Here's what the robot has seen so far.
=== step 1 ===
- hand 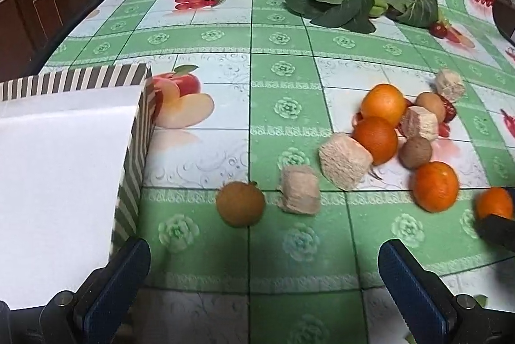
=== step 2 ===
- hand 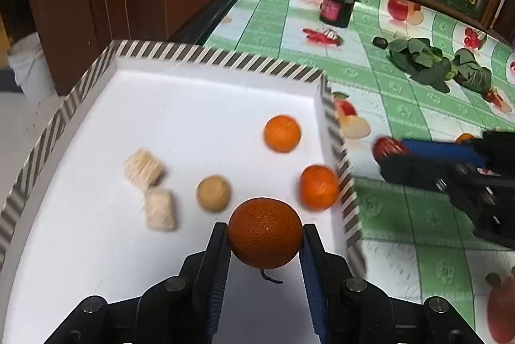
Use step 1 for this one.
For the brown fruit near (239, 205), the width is 26 millimeters.
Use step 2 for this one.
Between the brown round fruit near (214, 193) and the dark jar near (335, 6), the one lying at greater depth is the dark jar.
